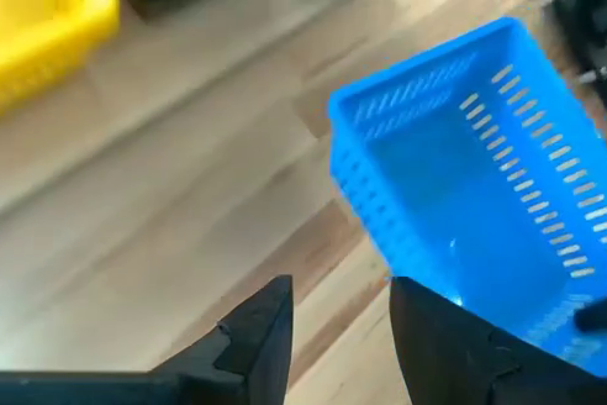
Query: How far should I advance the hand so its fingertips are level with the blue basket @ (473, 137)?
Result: 10.3 in
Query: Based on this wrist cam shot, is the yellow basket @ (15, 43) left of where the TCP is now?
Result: Yes
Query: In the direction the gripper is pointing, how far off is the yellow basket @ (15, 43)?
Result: 2.2 in
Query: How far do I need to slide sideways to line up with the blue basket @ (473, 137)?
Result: Right by 5.1 in
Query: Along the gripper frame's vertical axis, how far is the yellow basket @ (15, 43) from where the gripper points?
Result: Up by 2.7 in
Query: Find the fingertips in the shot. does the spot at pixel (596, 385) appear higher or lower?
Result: Lower
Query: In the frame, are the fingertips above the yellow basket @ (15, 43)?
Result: No
